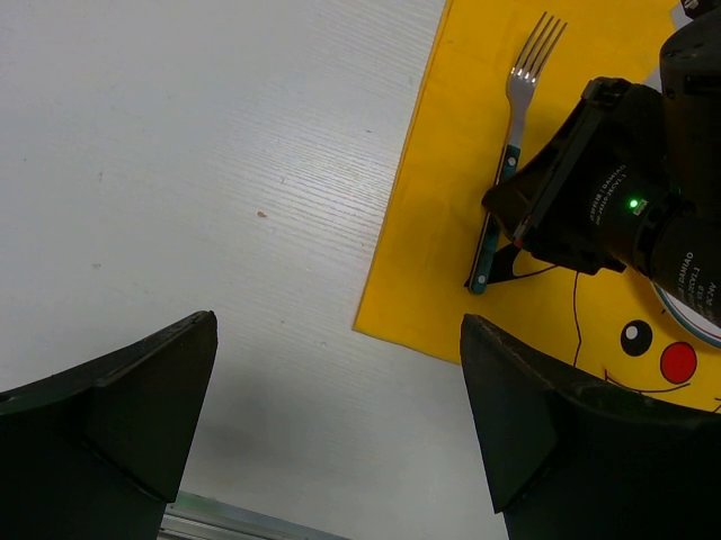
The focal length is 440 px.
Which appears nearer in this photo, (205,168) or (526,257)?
(205,168)

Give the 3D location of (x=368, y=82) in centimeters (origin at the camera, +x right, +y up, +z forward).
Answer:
(1.3, 14.4, 33.1)

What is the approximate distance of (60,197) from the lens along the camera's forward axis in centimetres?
30.6

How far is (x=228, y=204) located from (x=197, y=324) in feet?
0.663

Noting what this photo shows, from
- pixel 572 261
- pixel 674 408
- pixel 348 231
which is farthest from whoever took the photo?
pixel 348 231

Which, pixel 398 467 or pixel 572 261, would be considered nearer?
pixel 572 261

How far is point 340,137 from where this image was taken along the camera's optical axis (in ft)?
1.076

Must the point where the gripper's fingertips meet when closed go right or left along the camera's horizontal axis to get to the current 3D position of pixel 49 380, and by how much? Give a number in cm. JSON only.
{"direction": "left", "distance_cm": 5.6}

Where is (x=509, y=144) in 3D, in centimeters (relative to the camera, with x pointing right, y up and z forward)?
(12.1, 10.0, 33.8)

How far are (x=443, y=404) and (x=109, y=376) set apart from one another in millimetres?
286

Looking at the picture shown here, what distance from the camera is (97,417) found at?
82mm

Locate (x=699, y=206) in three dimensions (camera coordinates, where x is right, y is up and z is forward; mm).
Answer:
(118, 23, 149)

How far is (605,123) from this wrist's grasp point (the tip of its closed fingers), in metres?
0.173

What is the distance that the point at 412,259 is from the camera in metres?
0.333

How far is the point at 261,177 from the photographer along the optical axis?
32.2 cm

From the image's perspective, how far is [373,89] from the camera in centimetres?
33.1

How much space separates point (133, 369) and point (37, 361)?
272 millimetres

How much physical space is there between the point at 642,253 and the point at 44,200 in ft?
1.187

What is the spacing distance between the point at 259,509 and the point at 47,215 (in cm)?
25.8

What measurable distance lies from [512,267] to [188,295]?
243 millimetres

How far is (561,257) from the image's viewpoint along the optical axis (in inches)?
10.18

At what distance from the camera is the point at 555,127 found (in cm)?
34.7

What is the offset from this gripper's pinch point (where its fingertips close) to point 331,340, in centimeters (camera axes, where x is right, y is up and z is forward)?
(-1.0, -3.2, 17.8)

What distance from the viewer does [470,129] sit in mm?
339

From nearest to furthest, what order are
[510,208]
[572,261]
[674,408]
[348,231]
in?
[674,408] → [572,261] → [510,208] → [348,231]

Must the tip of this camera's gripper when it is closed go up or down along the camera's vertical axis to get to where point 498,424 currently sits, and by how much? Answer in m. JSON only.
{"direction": "down", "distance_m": 0.021}

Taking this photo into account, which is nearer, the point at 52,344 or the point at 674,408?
the point at 674,408
